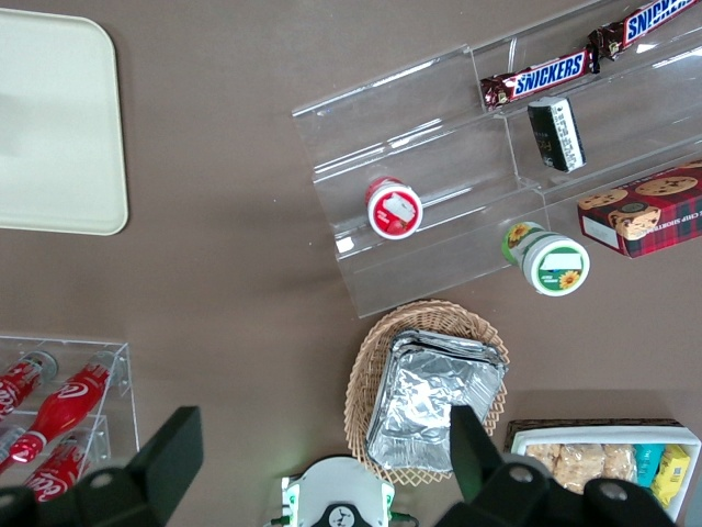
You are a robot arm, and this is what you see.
Could you tell me how far apart the spot at (210, 100) and the spot at (383, 83) really are?
Options: 8.4 inches | 5.7 inches
8.4 inches
Could you tell me how far apart the spot at (407, 233) and the spot at (343, 382) really are?
Options: 23.5 inches | 13.0 inches | 7.1 inches
13.0 inches
Could you tell me how far apart the spot at (247, 63) and the spot at (436, 168) really are?
Options: 5.5 inches | 10.6 inches
10.6 inches
Find the distance between the spot at (247, 63) and the camera.
Options: 31.4 inches | 13.6 inches | 47.8 inches | 20.7 inches
20.7 inches
Which one is less deep in the scene, the spot at (343, 382) or the spot at (210, 100)?
Options: the spot at (210, 100) | the spot at (343, 382)
the spot at (210, 100)
If I'm looking through this camera, how far away is the spot at (436, 168)?
Options: 12.7 inches | 40.8 inches | 22.7 inches | 7.1 inches
22.7 inches
Farther one, the spot at (407, 233) or the spot at (383, 83)?
Options: the spot at (383, 83) | the spot at (407, 233)
the spot at (383, 83)
Give me the depth of the spot at (539, 115).
Options: 30.8 inches | 17.4 inches
17.4 inches
